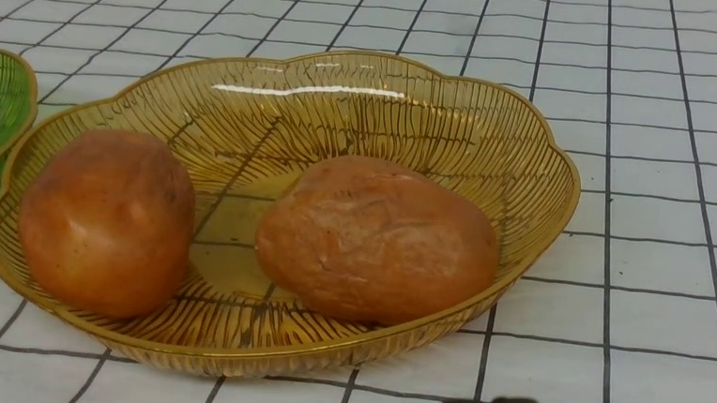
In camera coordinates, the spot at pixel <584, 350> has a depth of 33 cm.
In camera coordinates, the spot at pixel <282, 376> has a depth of 33 cm.
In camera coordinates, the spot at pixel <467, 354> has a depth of 33 cm.
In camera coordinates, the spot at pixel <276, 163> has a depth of 46 cm.
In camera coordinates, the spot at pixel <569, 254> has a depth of 39 cm.
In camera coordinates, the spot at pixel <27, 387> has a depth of 33 cm.
